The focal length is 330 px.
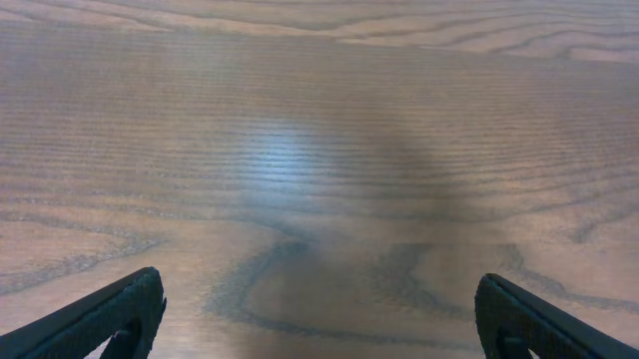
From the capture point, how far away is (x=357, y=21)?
297 mm

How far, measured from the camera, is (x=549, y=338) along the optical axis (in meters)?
0.07

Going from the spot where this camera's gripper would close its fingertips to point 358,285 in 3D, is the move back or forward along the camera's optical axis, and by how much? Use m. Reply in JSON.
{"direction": "forward", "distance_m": 0.090}

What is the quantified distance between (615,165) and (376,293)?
219 millimetres

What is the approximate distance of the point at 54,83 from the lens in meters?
0.23

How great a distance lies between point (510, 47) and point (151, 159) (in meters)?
0.33

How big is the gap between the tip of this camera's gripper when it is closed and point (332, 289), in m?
0.09

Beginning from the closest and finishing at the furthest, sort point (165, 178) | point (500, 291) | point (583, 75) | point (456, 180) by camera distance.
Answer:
point (500, 291), point (165, 178), point (456, 180), point (583, 75)

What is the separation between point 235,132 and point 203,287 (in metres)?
0.10

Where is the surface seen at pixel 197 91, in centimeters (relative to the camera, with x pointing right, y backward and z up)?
(-8.9, -24.0, 6.5)

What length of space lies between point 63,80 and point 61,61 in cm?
2.0

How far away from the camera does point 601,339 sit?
0.196ft

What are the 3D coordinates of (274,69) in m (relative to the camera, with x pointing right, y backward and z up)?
(-0.034, -0.259, 0.087)

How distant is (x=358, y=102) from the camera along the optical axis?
25.1 centimetres

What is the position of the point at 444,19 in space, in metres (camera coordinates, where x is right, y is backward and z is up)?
(0.125, -0.313, 0.155)

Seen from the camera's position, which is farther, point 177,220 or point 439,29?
point 439,29

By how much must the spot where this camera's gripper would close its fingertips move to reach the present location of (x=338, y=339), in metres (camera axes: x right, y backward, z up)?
(0.012, -0.075, -0.050)

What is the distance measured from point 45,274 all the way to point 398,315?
0.19 metres

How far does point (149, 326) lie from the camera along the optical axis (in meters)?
0.09

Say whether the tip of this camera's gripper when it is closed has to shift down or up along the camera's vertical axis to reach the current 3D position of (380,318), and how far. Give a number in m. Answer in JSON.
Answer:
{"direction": "down", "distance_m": 0.042}

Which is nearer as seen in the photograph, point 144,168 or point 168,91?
point 144,168

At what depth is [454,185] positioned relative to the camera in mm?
223

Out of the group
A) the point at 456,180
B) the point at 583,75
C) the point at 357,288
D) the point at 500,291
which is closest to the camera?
the point at 500,291

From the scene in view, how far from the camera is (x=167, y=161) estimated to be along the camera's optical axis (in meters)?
0.21

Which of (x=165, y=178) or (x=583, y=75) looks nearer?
(x=165, y=178)

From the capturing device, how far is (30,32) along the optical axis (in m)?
0.25

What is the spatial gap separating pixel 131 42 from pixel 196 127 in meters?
0.10
